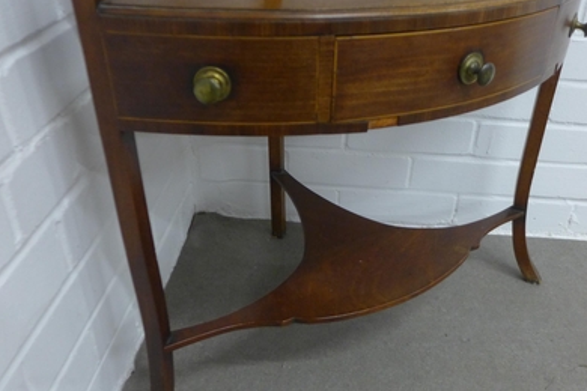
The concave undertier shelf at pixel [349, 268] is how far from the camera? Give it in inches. 43.2 in.
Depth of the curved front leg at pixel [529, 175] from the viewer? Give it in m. 1.241 m.
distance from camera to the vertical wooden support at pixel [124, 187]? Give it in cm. 82.4 cm.
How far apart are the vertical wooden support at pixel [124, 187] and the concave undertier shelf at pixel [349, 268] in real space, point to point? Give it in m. 0.389 m.
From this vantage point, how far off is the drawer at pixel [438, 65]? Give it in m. 0.780 m.
